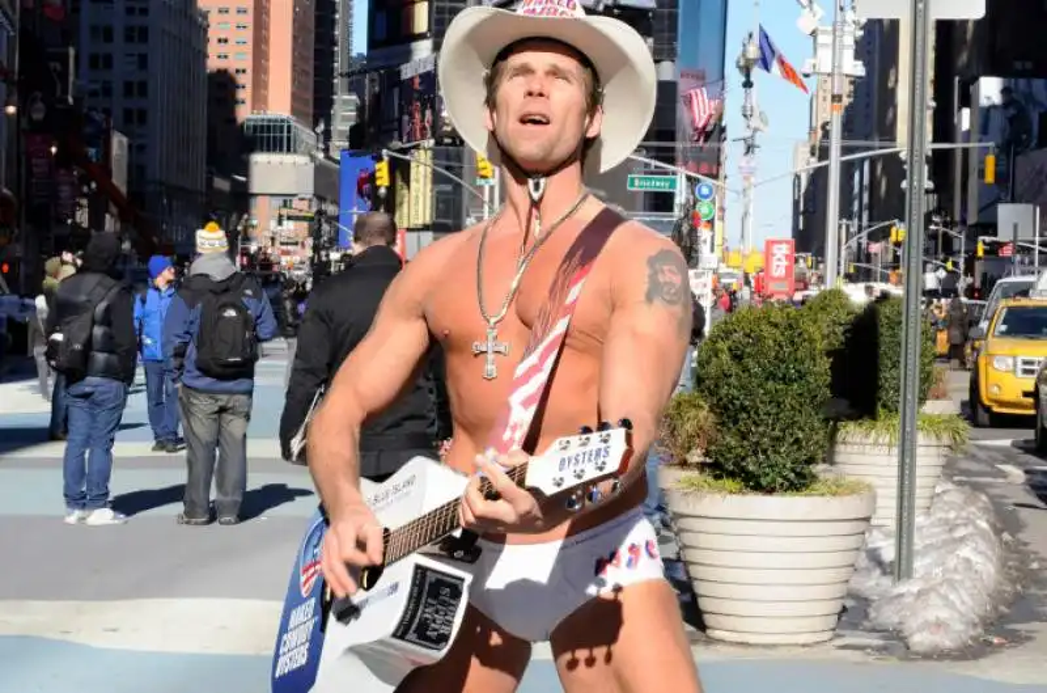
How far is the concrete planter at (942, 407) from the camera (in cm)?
1424.2
